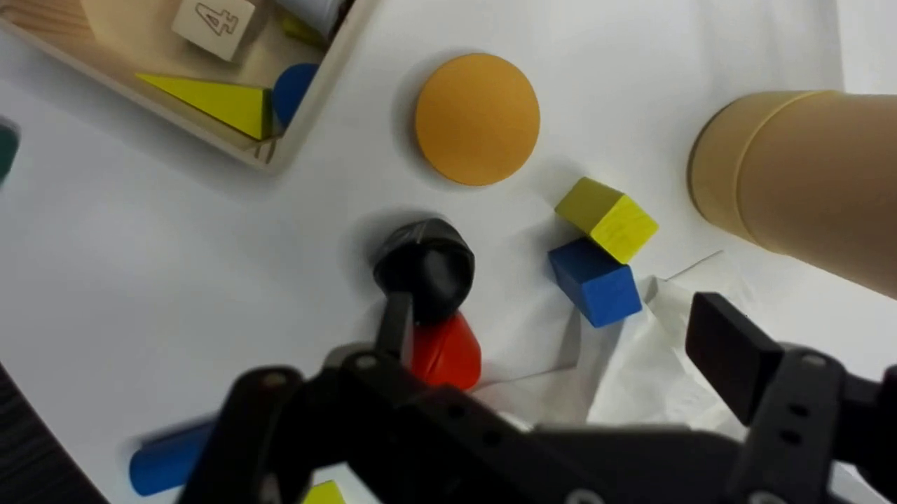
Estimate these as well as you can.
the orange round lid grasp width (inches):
3
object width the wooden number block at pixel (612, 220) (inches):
1
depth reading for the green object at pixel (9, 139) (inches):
11
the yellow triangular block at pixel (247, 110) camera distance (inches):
10
